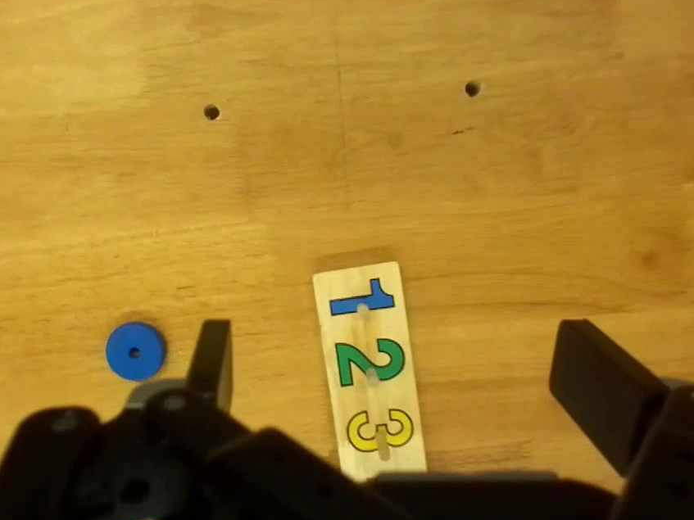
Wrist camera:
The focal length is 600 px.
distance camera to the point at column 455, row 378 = 15 in
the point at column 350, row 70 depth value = 15 in
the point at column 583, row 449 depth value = 16 in
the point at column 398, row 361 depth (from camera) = 15 in
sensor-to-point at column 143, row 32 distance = 14 in
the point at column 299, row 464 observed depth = 3 in
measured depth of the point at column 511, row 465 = 15 in
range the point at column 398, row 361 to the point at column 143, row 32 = 10 in
